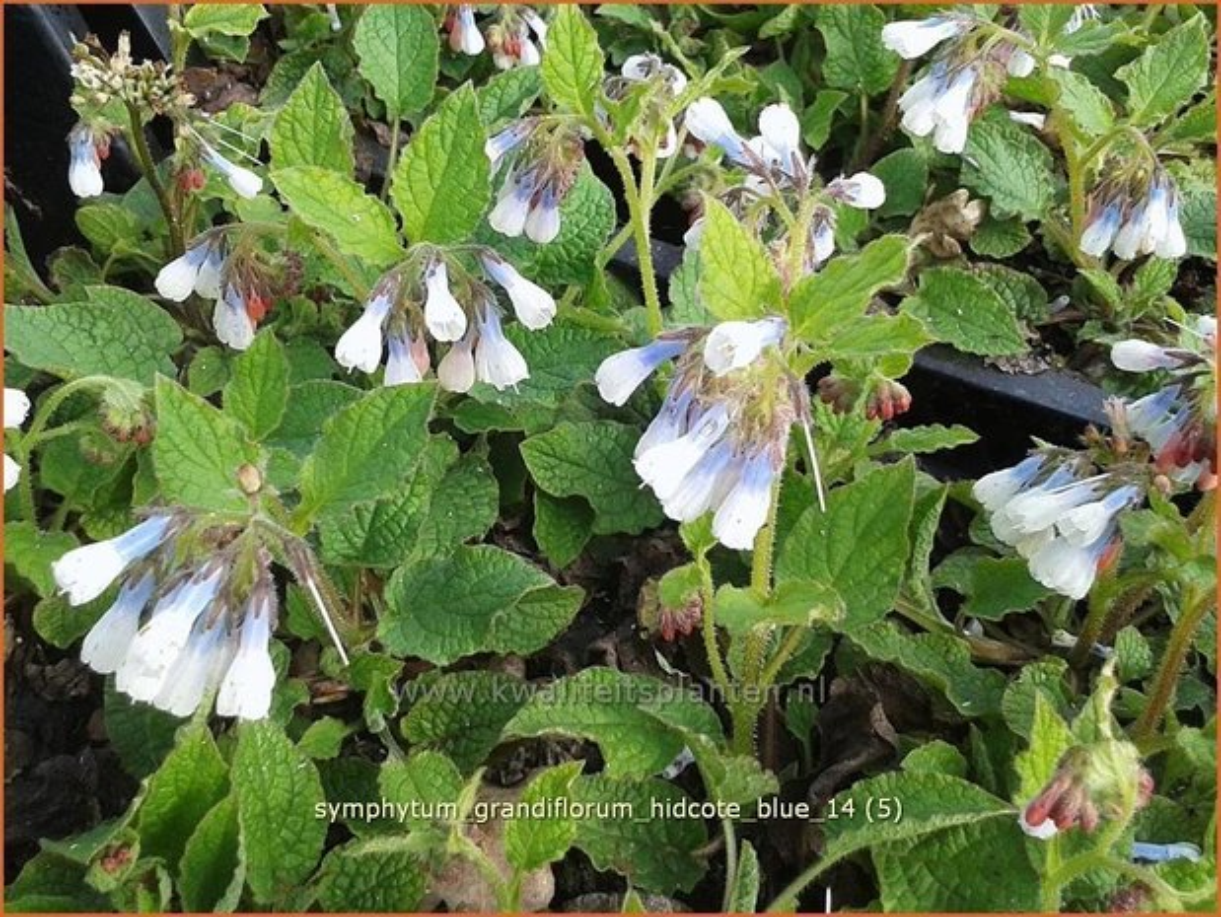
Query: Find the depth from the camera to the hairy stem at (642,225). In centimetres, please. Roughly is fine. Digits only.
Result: 40
